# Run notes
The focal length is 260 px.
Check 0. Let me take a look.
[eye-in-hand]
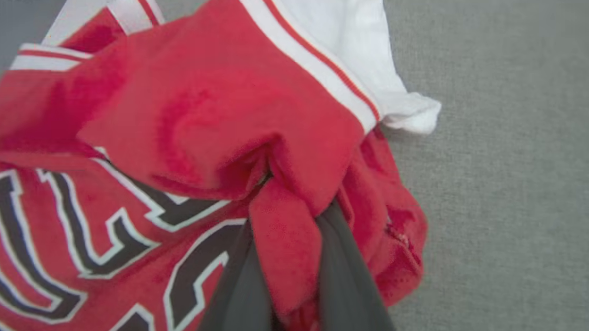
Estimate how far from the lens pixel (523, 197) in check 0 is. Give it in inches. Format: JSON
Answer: {"answer_in": 5.2}
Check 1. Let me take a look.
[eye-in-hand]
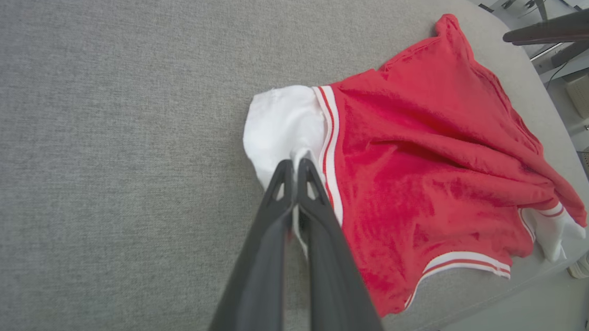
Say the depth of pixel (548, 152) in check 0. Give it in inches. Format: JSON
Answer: {"answer_in": 5.4}
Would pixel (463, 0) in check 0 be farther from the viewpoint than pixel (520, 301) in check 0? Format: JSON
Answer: {"answer": true}
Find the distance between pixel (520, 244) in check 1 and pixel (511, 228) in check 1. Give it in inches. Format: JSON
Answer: {"answer_in": 0.8}
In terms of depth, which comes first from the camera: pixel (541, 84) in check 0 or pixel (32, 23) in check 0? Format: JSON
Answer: {"answer": "pixel (541, 84) in check 0"}
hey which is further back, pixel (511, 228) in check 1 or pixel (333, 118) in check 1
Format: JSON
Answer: {"answer": "pixel (511, 228) in check 1"}
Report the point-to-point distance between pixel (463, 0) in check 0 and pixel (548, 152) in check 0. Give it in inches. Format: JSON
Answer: {"answer_in": 4.7}
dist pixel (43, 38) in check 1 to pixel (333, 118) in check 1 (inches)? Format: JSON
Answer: {"answer_in": 7.8}
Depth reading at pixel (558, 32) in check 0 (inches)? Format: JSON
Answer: {"answer_in": 6.4}
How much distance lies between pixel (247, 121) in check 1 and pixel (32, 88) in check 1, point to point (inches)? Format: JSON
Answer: {"answer_in": 4.9}
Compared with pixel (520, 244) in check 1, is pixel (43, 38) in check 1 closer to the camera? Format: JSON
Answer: {"answer": true}
